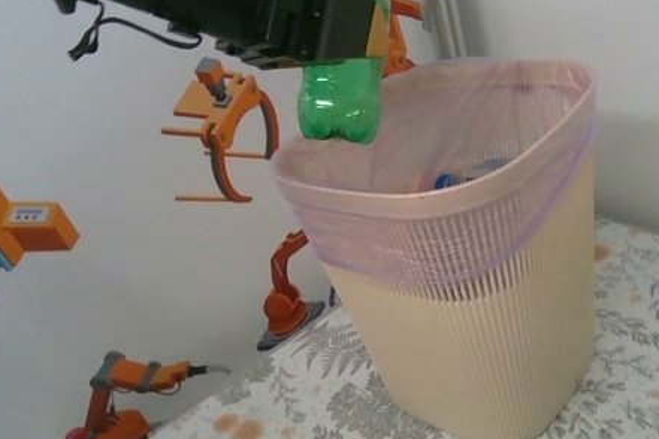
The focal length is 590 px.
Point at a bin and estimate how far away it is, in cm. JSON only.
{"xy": [463, 282], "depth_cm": 44.4}
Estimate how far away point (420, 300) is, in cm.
46.9
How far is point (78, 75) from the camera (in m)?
0.632
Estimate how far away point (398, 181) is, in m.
0.653
